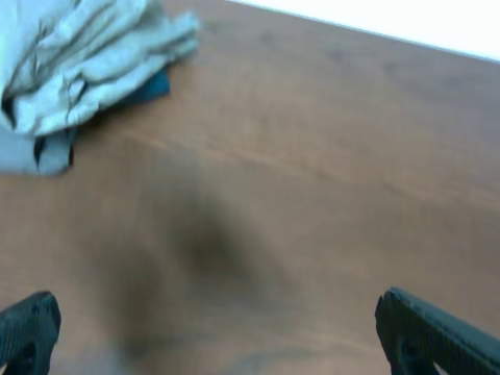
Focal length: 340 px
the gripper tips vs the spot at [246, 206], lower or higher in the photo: Lower.
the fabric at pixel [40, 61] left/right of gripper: Left.
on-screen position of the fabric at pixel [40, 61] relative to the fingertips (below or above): Above.
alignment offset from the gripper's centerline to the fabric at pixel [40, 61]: Left: 6 inches, up: 2 inches.
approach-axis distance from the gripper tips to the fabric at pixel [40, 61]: 9 inches.
